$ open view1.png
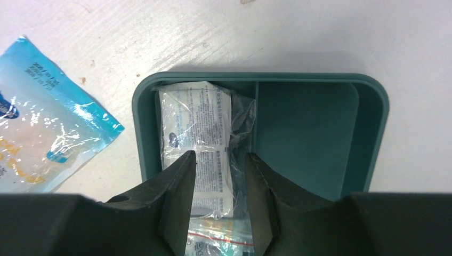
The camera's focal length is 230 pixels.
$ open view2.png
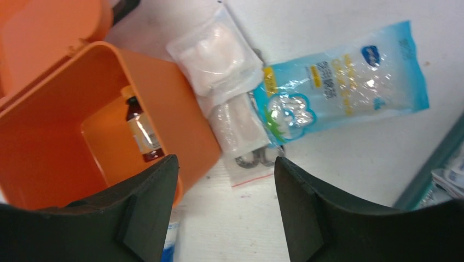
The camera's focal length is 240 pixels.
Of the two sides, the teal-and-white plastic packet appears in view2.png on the right.
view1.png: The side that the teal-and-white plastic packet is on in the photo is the left.
